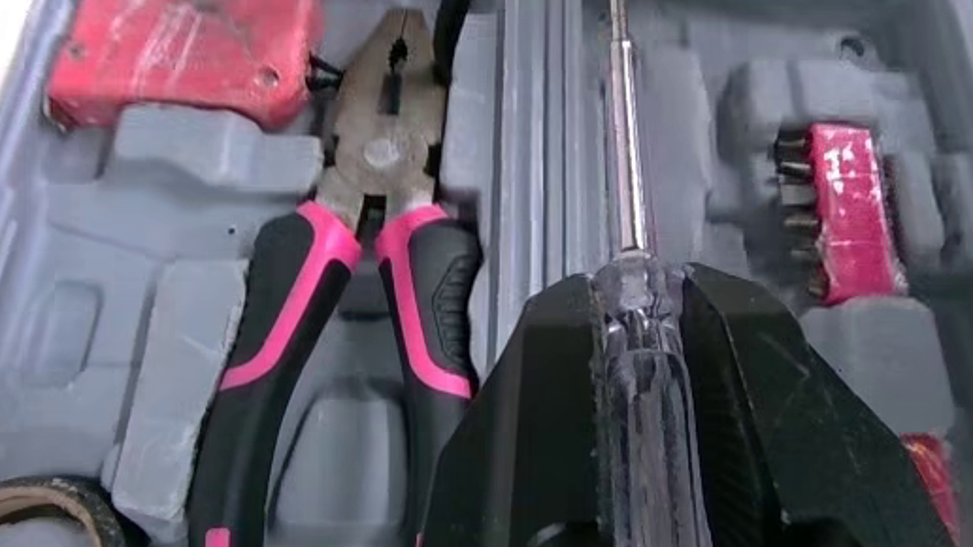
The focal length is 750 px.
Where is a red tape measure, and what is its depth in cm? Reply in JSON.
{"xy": [181, 23], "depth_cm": 17.9}
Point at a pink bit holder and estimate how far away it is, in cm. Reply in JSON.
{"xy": [851, 212], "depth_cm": 17.4}
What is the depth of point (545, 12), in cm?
18.9
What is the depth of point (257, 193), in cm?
16.7
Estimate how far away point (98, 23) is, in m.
0.177
